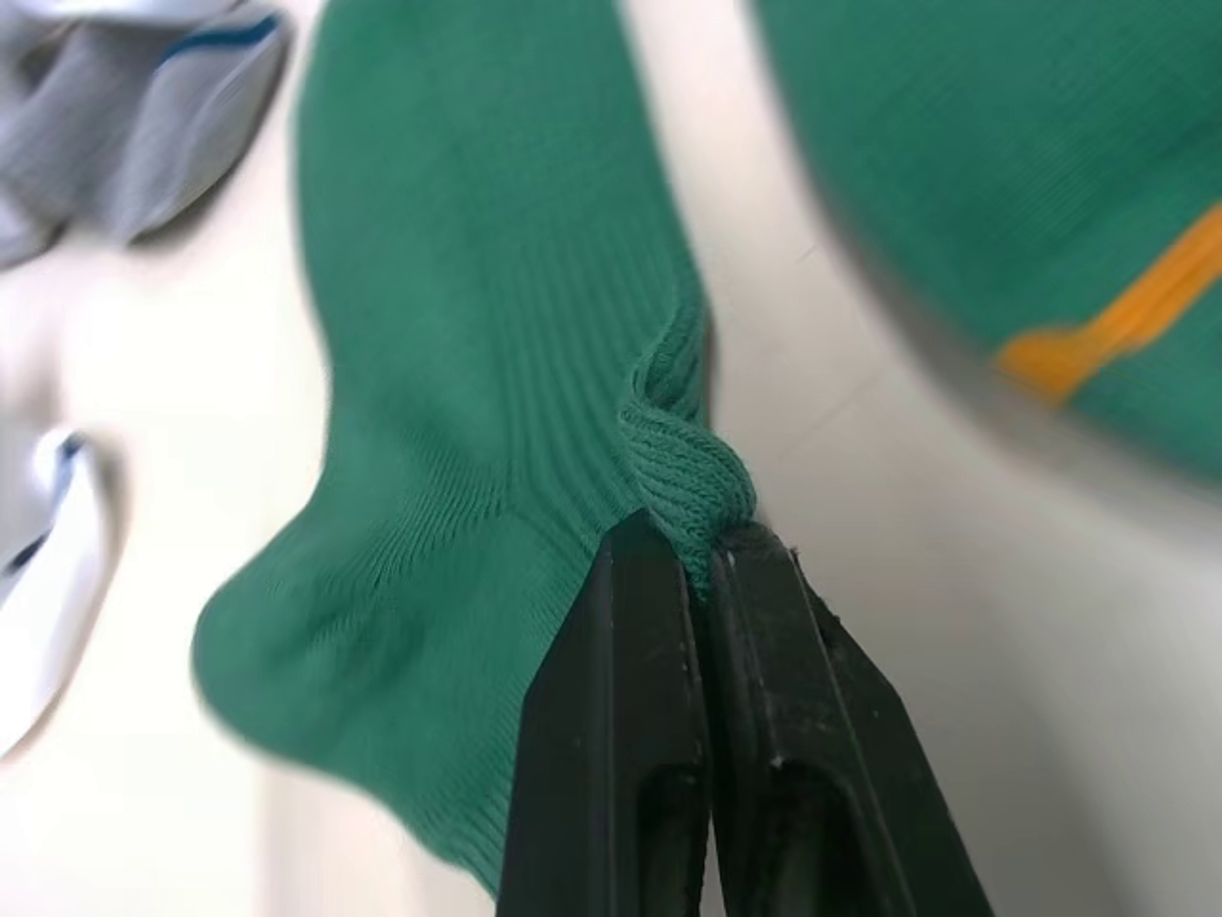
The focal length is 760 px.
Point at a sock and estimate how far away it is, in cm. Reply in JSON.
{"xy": [142, 115], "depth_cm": 21.0}
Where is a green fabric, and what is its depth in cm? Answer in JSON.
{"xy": [506, 291], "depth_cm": 12.9}
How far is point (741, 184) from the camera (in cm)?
11.8
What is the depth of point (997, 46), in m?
0.092
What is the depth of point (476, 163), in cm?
14.2
